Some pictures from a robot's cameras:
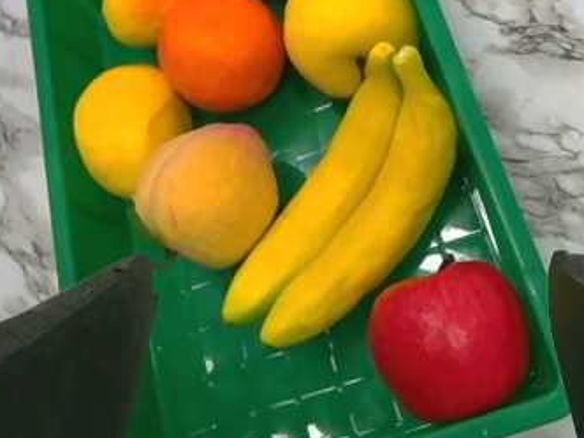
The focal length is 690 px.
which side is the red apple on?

Right

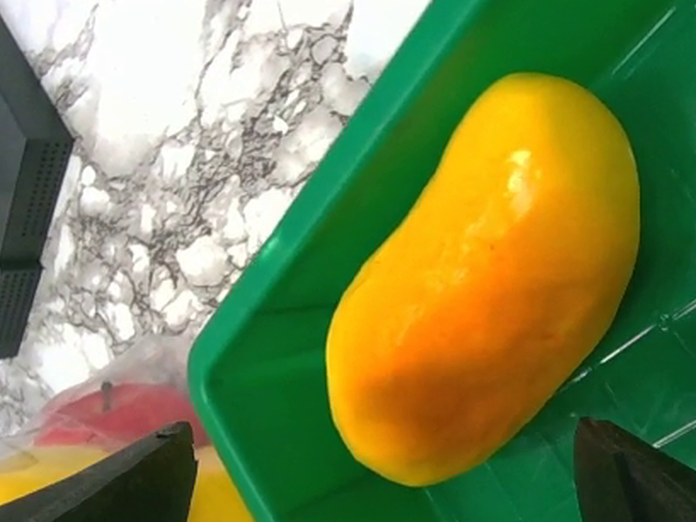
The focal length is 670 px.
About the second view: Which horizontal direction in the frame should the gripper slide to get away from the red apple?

Right

